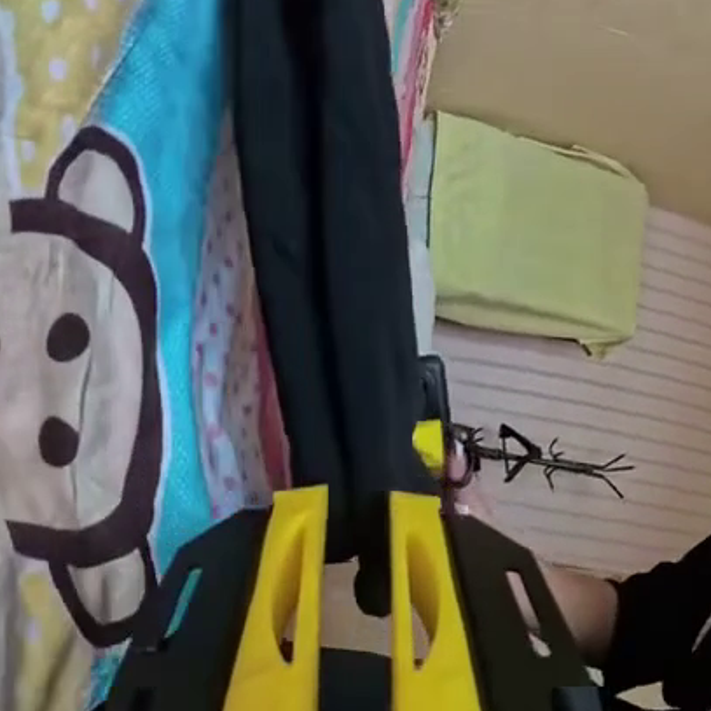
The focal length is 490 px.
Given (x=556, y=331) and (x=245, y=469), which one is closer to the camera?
(x=245, y=469)

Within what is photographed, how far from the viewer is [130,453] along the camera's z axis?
0.608 feet

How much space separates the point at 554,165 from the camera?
71.55 inches

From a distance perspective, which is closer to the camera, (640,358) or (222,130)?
(222,130)

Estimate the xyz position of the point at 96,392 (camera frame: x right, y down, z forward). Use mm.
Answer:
(-95, 9, 169)

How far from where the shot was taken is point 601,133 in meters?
1.711

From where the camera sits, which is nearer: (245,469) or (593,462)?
(245,469)

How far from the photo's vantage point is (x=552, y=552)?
1.954 m

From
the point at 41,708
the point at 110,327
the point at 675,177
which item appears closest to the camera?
the point at 41,708

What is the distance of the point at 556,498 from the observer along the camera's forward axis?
197.4 cm

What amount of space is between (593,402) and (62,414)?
2208 mm

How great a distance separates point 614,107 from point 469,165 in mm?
566

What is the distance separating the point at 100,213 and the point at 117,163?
0.022m

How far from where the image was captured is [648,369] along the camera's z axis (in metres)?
2.034

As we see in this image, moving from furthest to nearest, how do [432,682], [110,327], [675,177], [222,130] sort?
[675,177]
[222,130]
[110,327]
[432,682]

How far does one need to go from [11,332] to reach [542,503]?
7.073ft

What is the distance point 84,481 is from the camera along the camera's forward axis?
0.161 metres

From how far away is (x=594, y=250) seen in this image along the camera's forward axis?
1862mm

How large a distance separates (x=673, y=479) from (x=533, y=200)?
1.386 meters

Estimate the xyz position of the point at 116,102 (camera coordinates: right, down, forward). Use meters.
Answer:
(-0.084, -0.098, 0.163)

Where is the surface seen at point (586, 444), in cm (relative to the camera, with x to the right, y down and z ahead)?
(101.8, 34.4, 201.2)

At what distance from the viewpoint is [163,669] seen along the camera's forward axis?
0.214 feet
